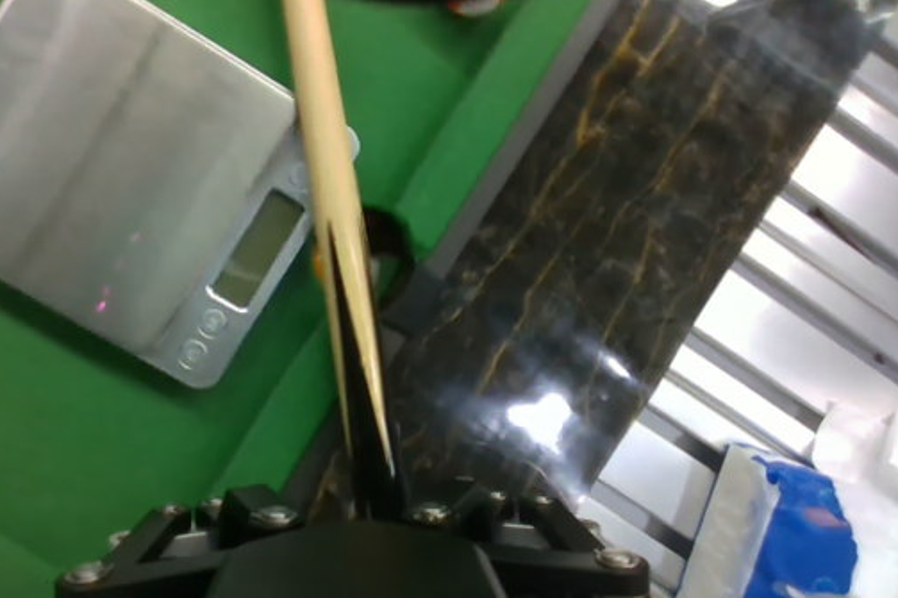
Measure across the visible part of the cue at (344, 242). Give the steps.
Physical size ≈ 1.6 cm
Opposite edges: (318, 246), (366, 239)
Apparent size = √((366 − 318)² + (246 − 239)²) = 49 px
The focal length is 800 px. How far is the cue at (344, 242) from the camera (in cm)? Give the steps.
Distance = focal length × physical size ÷ apparent size = 800 × 1.6 ÷ 49 = 26.1 cm
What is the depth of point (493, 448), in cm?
35.0
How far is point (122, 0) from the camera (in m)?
0.270
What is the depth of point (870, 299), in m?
0.368
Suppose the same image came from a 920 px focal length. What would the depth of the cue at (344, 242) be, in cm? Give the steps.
Distance = focal length × physical size ÷ apparent size = 920 × 1.6 ÷ 49 = 30.0 cm
